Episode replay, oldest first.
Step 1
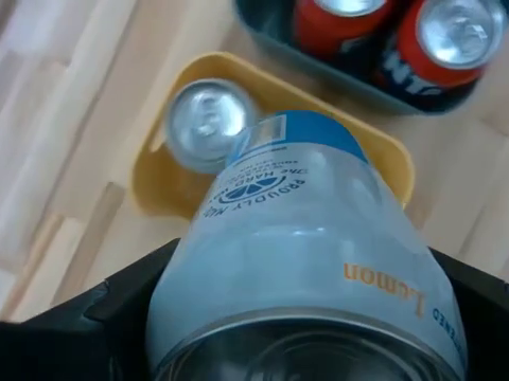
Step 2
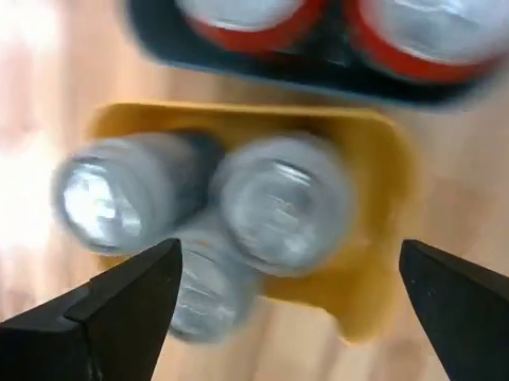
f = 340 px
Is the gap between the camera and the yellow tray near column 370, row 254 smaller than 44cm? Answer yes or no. Yes.
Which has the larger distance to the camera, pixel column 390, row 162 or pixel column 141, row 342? Pixel column 390, row 162.
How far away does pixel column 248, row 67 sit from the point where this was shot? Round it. Around 18cm.
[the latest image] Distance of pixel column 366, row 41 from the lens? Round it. Around 13cm.
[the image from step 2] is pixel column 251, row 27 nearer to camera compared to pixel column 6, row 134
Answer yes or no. Yes.
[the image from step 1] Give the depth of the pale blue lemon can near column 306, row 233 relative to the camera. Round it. Around 7cm.
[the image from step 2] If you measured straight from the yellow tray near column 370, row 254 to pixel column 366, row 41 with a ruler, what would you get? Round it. Around 19cm.
